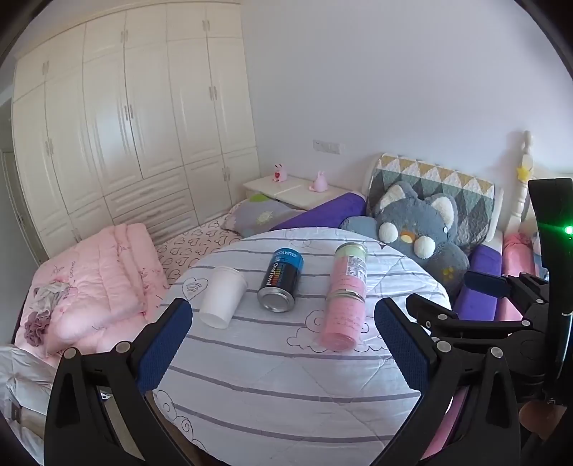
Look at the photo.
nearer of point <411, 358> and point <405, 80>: Point <411, 358>.
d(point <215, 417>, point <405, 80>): 1.455 meters.
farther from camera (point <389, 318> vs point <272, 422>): Point <272, 422>.
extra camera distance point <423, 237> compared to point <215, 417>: 0.553 meters.
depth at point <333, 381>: 0.243 meters.
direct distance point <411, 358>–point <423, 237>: 0.862 meters.
